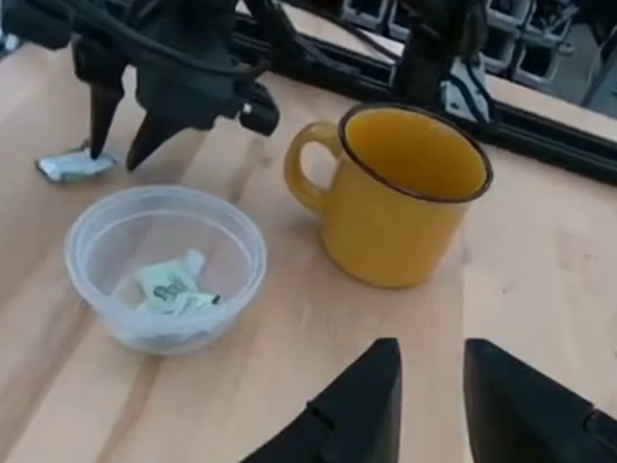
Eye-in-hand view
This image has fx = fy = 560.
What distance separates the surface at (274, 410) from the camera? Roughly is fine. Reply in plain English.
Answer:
The surface at (274, 410) appears at a camera distance of 32 cm.
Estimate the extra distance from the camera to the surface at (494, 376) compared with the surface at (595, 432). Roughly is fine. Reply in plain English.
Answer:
The surface at (494, 376) is farther from the camera than the surface at (595, 432) by 2 cm.
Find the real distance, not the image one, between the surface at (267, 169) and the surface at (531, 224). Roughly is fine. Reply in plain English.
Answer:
A straight line from the surface at (267, 169) to the surface at (531, 224) would be 25 cm long.
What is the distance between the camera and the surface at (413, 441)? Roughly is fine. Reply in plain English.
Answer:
As far as I can tell, the surface at (413, 441) is 32 cm from the camera.
